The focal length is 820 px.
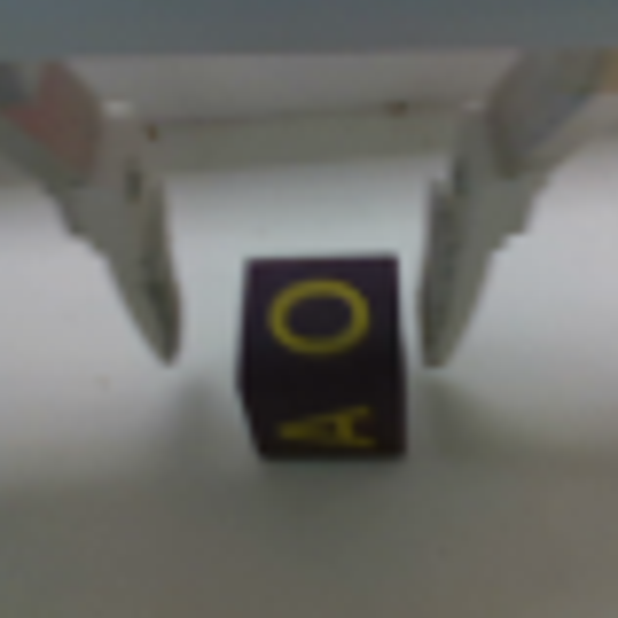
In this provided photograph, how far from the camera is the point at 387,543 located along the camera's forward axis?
174 mm

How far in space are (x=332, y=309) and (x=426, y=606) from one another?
0.06 metres

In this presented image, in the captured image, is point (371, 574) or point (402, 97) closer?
point (371, 574)

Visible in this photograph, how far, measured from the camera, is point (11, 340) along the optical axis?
0.21 metres

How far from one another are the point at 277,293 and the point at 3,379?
0.08 metres

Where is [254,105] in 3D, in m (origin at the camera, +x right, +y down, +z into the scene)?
(-0.017, -0.062, 0.253)

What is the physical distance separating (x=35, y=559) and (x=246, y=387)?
0.06 metres

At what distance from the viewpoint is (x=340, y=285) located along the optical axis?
0.17 meters

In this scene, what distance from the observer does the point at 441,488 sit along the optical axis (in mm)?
181

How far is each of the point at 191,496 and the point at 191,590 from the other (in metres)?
0.02

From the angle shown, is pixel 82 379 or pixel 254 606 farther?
pixel 82 379

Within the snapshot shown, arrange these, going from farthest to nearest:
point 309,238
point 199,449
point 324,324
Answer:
point 309,238, point 199,449, point 324,324

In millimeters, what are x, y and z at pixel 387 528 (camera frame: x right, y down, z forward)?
(17, 47, 176)

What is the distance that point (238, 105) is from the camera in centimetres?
25.3

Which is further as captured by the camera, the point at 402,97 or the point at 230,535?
the point at 402,97

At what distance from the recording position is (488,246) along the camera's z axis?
0.17 meters

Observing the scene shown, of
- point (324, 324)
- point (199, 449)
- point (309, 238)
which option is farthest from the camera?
point (309, 238)

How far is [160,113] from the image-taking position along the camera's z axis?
25.4 cm

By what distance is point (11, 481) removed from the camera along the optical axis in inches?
7.48

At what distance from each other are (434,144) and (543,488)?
110 mm

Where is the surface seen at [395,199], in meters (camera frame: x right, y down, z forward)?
(0.024, -0.031, 0.232)

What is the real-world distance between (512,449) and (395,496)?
0.095 ft

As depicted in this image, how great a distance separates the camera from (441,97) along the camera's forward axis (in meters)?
0.25
